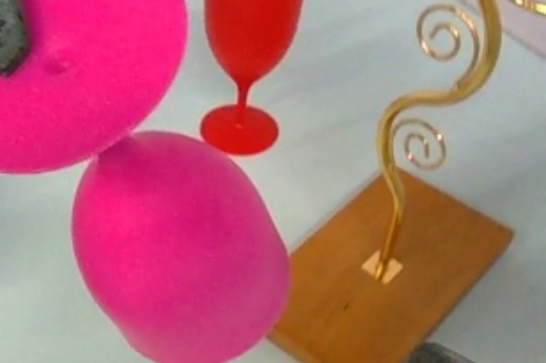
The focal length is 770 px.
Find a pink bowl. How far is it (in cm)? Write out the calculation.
Position in the image: (181, 257)
Endpoints: (90, 293), (264, 206)
Apparent span = √((264 - 90)² + (293 - 206)²) = 195 px
Real span ≈ 7.4 cm
Depth = focal length × real span / apparent span = 770 × 7.4 / 195 = 29.2 cm
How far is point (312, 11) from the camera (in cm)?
86.6
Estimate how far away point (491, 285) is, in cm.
61.2
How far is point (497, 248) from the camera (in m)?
0.611
